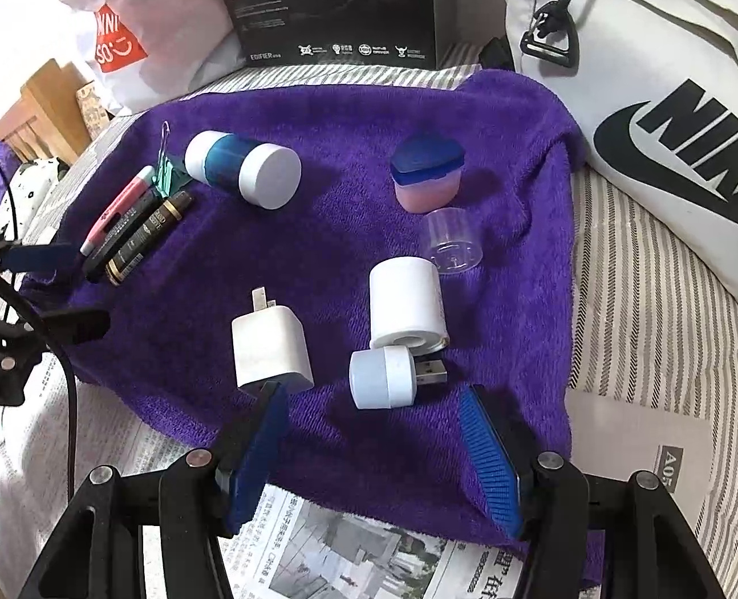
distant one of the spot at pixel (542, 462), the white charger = The white charger.
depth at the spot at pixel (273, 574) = 11 cm.
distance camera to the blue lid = 15 cm.
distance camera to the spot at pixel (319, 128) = 22 cm.
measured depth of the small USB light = 12 cm.
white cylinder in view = Yes.
